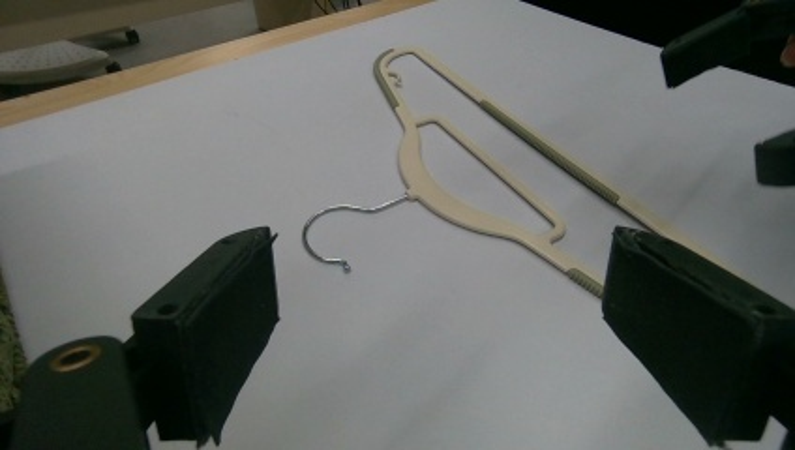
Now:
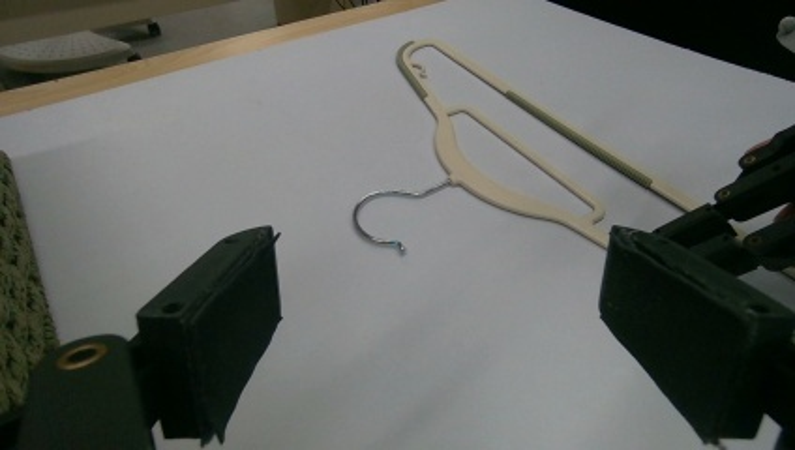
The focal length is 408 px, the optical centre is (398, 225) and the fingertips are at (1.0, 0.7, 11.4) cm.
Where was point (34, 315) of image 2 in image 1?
[2, 346]
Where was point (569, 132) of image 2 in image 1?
[539, 143]
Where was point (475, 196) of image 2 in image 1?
[431, 211]
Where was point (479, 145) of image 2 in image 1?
[447, 157]
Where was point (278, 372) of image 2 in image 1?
[268, 377]
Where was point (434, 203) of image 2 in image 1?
[388, 219]
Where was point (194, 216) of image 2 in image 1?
[168, 232]
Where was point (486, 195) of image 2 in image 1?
[442, 211]
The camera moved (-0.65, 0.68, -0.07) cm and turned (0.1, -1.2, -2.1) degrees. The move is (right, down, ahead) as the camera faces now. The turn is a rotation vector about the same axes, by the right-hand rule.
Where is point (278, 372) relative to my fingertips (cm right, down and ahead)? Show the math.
Same point in image 1: (268, 377)
Lens distortion: small
Corrected for the turn = (268, 377) rotated by (-0.1, 1.2, 2.1) degrees = (272, 372)
Disparity in x = 272 - 278 = -6 px, too small to triangulate
Depth by eye ≈ 18.6 cm
Right of the camera = (x - centre x) · depth / focal length = (278 - 398) · 18.6 / 408 = -5.5 cm
Down from the camera = (y - centre y) · depth / focal length = (372 - 225) · 18.6 / 408 = 6.7 cm
Offset = (right, down, depth) - fingertips = (-5.5, 6.7, 18.6) - (1.0, 0.7, 11.4) = (-6.5, 6.0, 7.2) cm
Between the fingers? no
